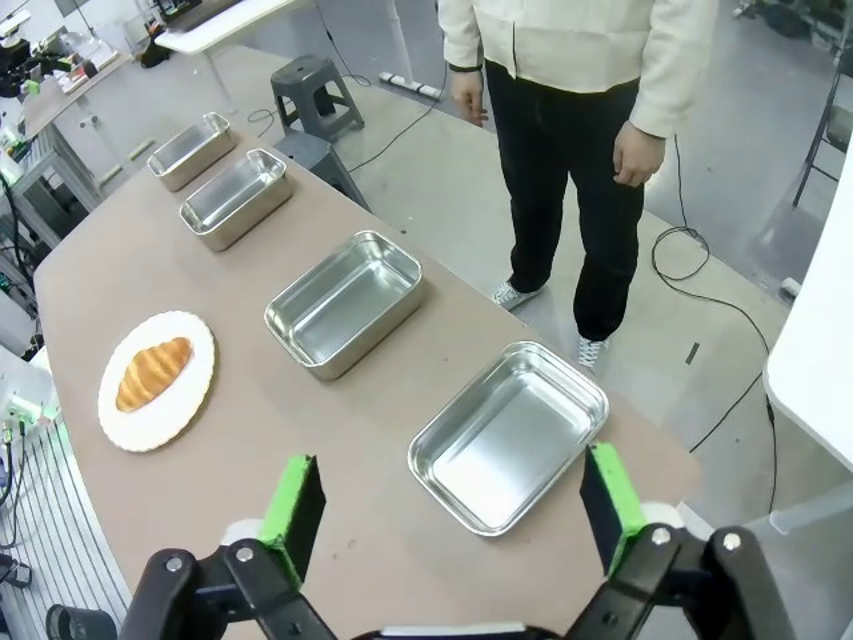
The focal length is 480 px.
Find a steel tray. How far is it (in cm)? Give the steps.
Location: (511, 434)
Endpoints: (442, 503), (575, 370)
Size in the image = √((575 - 442)² + (503 - 370)²) = 188 px
Real size ≈ 18.9 cm
Depth = focal length · real size / size in the image = 480 · 18.9 / 188 = 48.3 cm
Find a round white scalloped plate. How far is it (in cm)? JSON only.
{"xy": [143, 430], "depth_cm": 57.2}
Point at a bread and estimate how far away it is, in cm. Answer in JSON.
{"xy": [155, 367], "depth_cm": 59.6}
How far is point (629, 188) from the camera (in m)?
0.920
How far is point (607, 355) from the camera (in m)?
1.470
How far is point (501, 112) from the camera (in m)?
0.937
